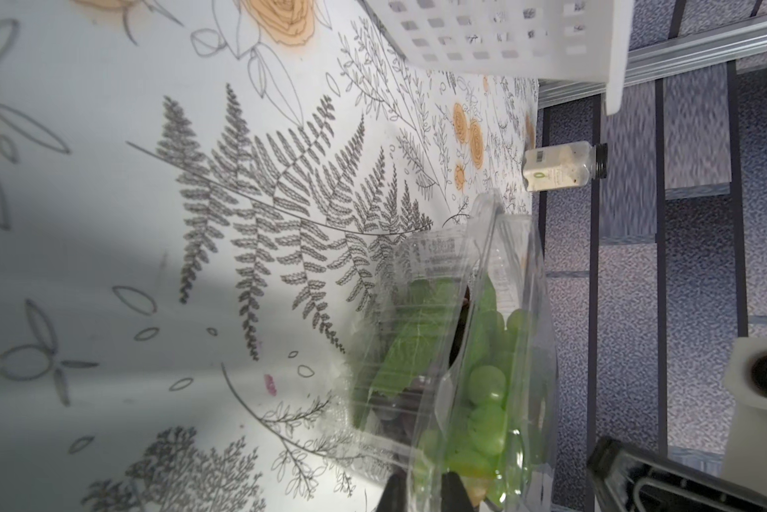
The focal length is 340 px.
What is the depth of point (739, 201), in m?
0.48
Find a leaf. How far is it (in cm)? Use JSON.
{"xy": [209, 44], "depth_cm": 9.5}
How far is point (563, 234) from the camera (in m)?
0.59
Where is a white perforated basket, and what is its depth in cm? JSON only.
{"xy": [565, 40], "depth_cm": 13.2}
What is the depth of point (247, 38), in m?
0.10
